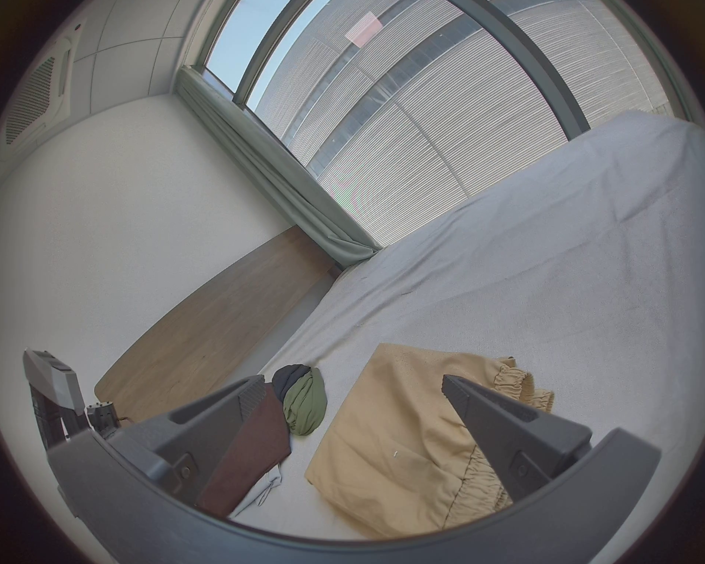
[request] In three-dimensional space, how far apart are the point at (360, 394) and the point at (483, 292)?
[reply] 26 cm
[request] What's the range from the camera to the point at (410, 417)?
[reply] 16 cm
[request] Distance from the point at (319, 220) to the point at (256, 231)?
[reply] 40 cm
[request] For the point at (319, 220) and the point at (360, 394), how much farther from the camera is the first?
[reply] 90 cm
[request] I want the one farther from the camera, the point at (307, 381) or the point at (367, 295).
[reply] the point at (367, 295)
